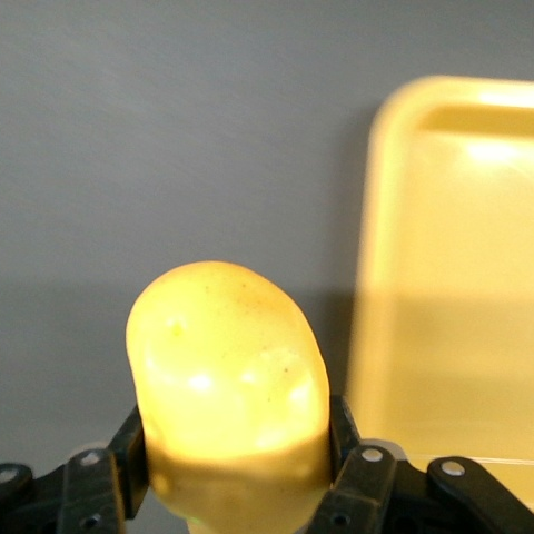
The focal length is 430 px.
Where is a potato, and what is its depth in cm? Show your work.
Position in the image: (229, 367)
Edge pixels: (139, 415), (328, 384)
Span in pixels = sqrt((328 - 139)^2 + (415 - 384)^2) = 192 px
Physical span: about 5.7 cm
Distance = focal length * physical span / span in pixels = 430 * 5.7 / 192 = 12.8 cm
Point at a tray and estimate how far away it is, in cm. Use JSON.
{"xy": [501, 279], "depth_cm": 27.2}
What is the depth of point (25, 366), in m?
0.29
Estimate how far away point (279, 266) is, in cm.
27.5
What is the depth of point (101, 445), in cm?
12.1
